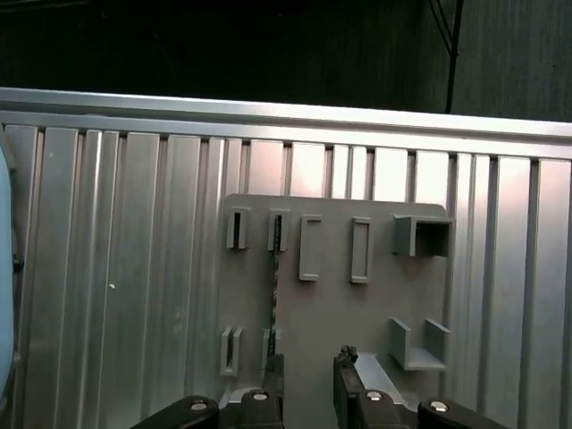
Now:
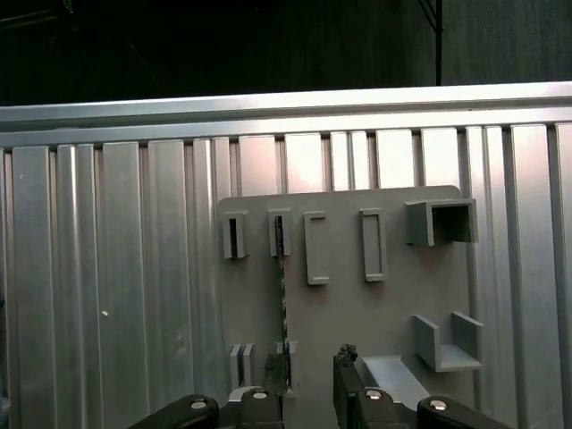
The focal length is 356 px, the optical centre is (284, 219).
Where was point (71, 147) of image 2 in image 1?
[99, 132]
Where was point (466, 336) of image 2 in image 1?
[435, 340]
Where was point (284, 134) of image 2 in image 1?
[292, 142]
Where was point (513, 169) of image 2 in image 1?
[496, 195]
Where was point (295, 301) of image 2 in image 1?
[285, 293]
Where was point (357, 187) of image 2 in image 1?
[352, 196]
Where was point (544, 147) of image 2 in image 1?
[527, 179]
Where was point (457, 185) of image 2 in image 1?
[443, 204]
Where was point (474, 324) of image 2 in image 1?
[443, 331]
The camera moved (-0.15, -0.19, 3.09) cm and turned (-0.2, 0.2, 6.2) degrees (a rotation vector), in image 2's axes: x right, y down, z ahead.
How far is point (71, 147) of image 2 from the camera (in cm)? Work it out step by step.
Same point in image 1: (99, 132)
Lens distortion: small
Corrected for the turn = (99, 132) rotated by (0.2, -0.2, -6.2) degrees = (89, 151)
Shift in x = 89 − 71 = 18 px
Pixels from centre = 89 − 284 = -195 px
Depth = (focal length × move right − pixels from centre × move ahead) / shift = (356 × (-0.15) − (-195) × 3.09) / 18 = (-53.4 − (-602.55)) / 18 = 549.15 / 18 = 30.5 cm
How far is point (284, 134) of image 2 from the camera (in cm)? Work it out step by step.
Same point in image 1: (292, 142)
Lens distortion: small
Corrected for the turn = (292, 142) rotated by (0.2, -0.2, -6.2) degrees = (282, 140)
Shift in y = 140 − 134 = 6 px, too small to triangulate
Depth ≈ 30.9 cm
